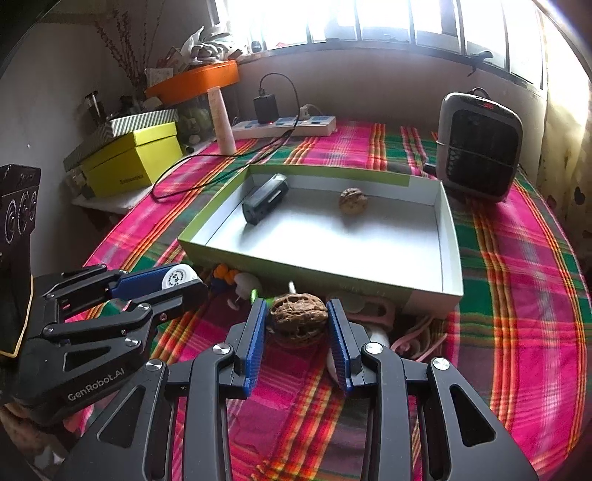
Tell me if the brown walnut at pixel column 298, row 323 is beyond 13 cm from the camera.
nope

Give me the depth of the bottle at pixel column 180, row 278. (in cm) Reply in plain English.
It's about 14.0 cm away.

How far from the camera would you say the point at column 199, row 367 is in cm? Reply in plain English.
I'd say 6.6 cm.

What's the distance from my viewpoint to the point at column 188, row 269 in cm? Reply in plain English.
Around 14.3 cm.

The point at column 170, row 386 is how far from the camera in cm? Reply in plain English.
6.0 cm, roughly.

